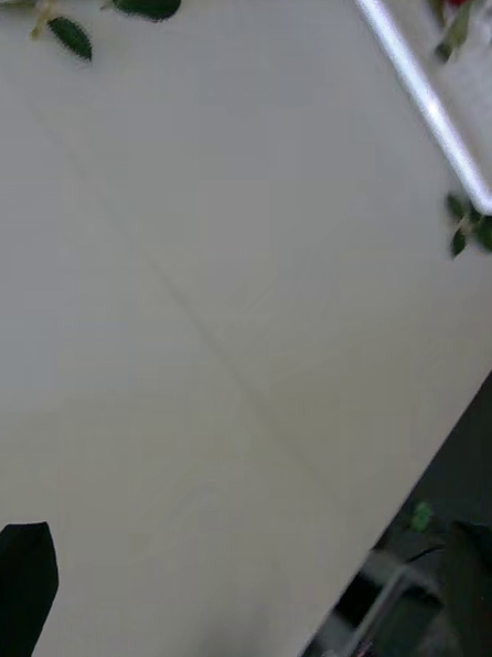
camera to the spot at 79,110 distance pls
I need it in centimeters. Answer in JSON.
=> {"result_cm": 38.8}
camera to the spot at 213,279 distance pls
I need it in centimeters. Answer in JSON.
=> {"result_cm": 42.9}
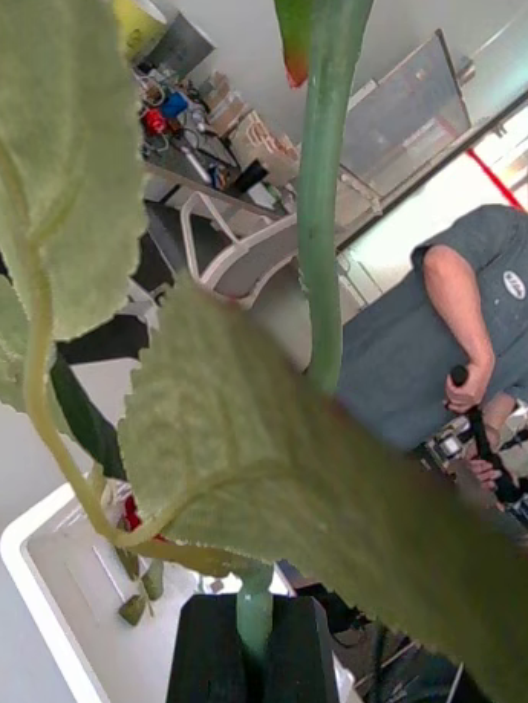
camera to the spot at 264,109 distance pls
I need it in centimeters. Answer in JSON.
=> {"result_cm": 327.2}
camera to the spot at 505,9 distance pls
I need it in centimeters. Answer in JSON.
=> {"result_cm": 381.2}
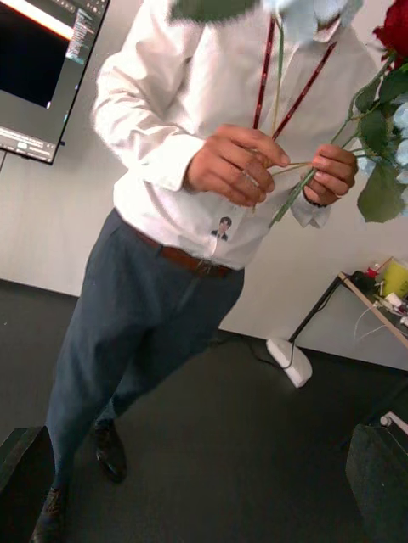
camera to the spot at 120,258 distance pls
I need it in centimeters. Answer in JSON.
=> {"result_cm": 69.5}
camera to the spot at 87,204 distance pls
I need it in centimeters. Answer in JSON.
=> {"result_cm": 165.0}
